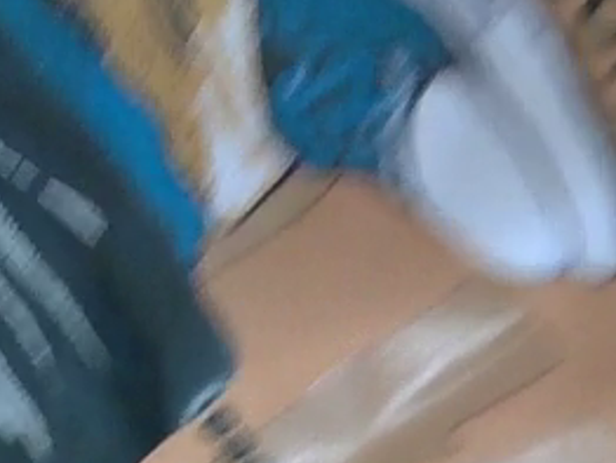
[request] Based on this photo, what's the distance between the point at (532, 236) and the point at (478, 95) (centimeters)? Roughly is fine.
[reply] 2
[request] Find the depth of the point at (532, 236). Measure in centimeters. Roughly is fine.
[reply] 12
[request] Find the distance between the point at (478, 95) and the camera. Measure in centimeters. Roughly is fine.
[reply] 11
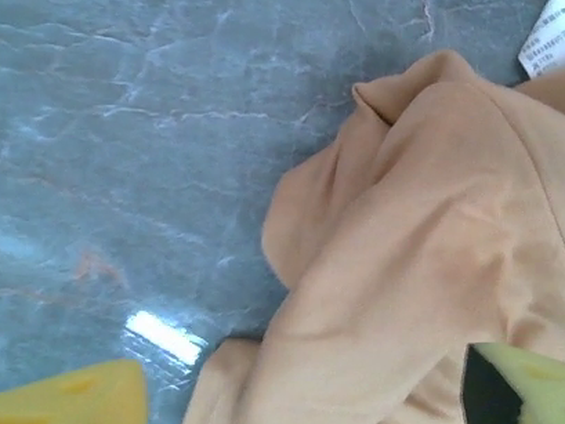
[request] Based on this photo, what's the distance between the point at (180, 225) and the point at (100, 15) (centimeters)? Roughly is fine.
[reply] 7
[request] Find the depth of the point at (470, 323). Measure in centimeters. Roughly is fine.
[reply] 15
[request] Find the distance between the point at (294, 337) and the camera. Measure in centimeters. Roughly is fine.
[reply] 16
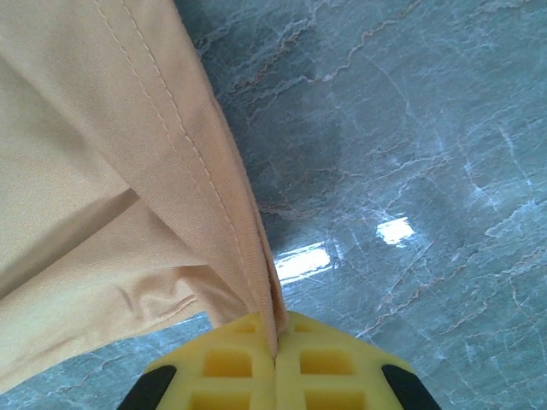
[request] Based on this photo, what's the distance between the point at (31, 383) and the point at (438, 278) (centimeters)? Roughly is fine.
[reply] 18
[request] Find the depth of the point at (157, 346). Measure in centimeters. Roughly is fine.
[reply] 14
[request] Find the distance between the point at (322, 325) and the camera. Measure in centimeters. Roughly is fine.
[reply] 8
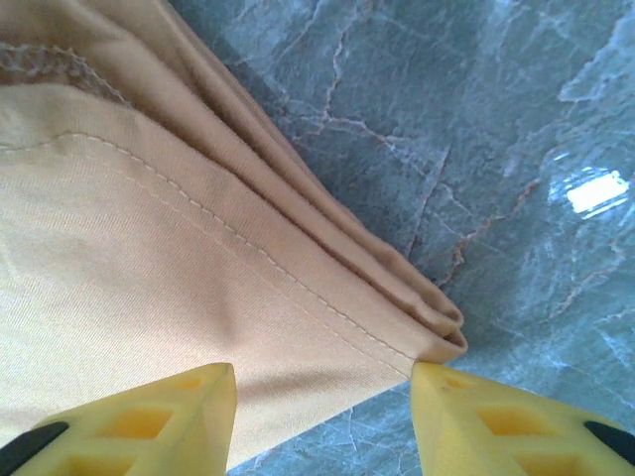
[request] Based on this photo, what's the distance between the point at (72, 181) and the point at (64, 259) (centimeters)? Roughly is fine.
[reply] 2
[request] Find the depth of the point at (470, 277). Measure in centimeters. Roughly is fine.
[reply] 9
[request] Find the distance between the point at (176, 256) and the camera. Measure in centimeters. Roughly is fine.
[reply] 9
